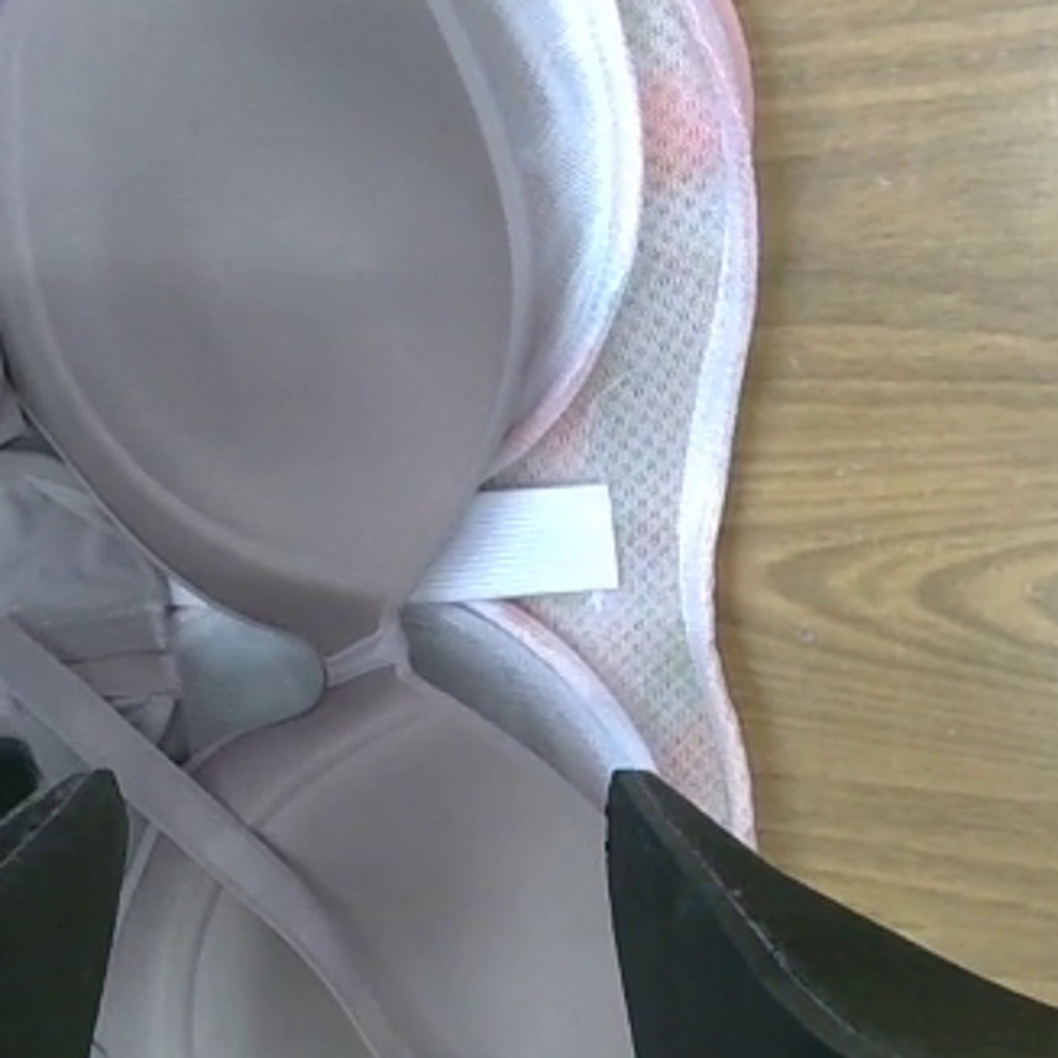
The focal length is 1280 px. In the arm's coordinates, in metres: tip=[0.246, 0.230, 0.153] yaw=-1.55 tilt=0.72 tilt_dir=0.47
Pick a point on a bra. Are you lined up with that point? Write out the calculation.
Bra: at (182, 260)
Where the gripper would land if lowered straight down: (599, 597)
Error right in the image ~ -0.079 m
Error up in the image ~ 0.069 m
Image right, in the arm's axes = (cos(yaw), sin(yaw)) = (cos(-1.55), sin(-1.55)) = (0.021, -1.000)
Image up, in the arm's axes = (-sin(yaw), cos(yaw)) = (1.000, 0.021)
Move = error right * image right + error up * image up = -0.079 * (0.021, -1.000) + 0.069 * (1.000, 0.021) = (0.067, 0.080) m
New position = tip + move = (0.246, 0.230) + (0.067, 0.080) = (0.313, 0.310) m
Length of the move = sqrt(0.067**2 + 0.080**2) = 0.104 m
Lined up (within 0.02 m)? 0.104 >= 0.02, so no
